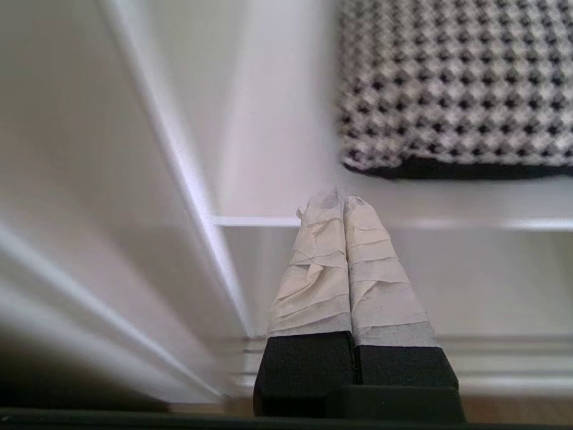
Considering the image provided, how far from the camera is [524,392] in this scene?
0.80 m

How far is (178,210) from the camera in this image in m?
0.33

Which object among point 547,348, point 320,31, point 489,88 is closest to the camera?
point 489,88

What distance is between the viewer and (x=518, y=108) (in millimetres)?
339

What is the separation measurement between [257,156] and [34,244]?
0.871ft

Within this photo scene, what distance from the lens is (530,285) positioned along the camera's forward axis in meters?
0.84

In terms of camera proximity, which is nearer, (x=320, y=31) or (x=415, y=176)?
(x=415, y=176)

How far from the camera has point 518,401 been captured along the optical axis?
802 millimetres

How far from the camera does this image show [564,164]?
35.2cm

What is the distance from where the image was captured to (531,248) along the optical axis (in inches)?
35.17

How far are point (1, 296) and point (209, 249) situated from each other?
0.737 feet

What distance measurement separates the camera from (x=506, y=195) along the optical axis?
1.315 feet

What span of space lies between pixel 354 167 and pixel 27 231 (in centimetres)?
24.5

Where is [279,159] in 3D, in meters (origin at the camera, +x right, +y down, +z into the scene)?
(-0.007, -0.062, 0.434)

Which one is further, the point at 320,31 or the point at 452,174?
the point at 320,31

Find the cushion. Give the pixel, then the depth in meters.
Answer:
(468,90), 0.346 meters

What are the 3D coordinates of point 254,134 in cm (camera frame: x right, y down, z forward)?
(-3.7, -9.3, 45.5)

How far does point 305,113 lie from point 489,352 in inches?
25.03
